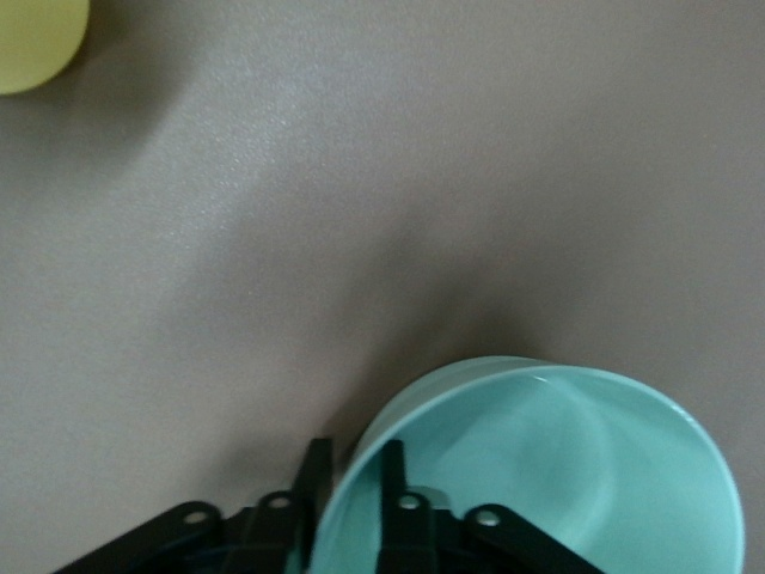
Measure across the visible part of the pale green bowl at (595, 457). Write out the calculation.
Real size ≈ 10.1 cm
Opposite edges: (350, 465), (726, 465)
Size in the image = 726 − 350 = 376 px
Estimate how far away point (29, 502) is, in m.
0.150
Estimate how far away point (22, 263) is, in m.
0.136
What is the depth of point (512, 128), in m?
0.144
